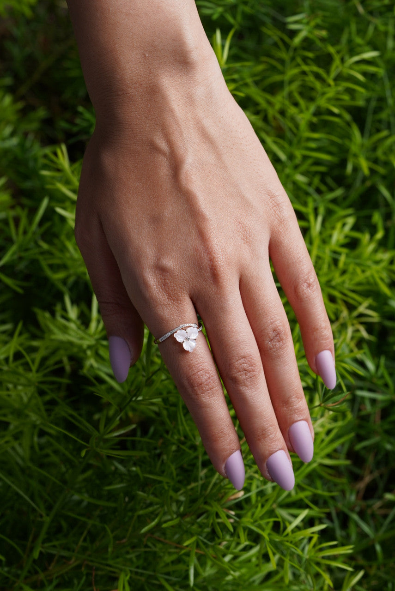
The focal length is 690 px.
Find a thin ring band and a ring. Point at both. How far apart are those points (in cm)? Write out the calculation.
Thin ring band: pixel (175, 329), depth ≈ 28.1 cm
Ring: pixel (184, 335), depth ≈ 28.0 cm
Difference across the image ≈ 0.4 cm
Depth difference = 28.1 - 28.0 = 0.1 cm
Total distance = √(difference across the image² + depth difference²) = √(0.4² + 0.1²) = 0.4 cm
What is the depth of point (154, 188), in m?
0.285
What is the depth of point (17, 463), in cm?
33.1
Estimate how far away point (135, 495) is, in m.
0.314
